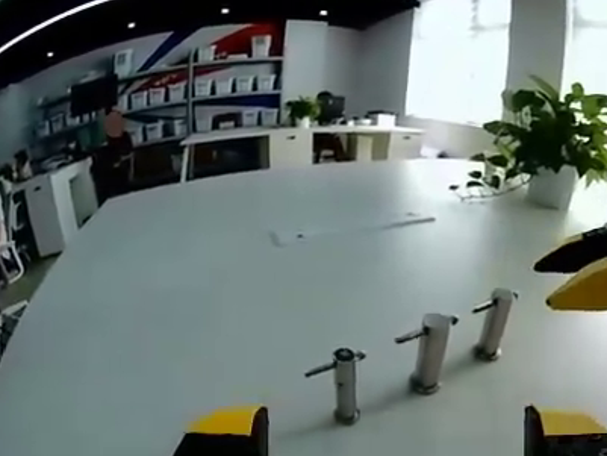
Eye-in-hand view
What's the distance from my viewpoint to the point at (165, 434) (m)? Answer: 0.191 metres
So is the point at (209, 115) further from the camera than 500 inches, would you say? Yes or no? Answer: No
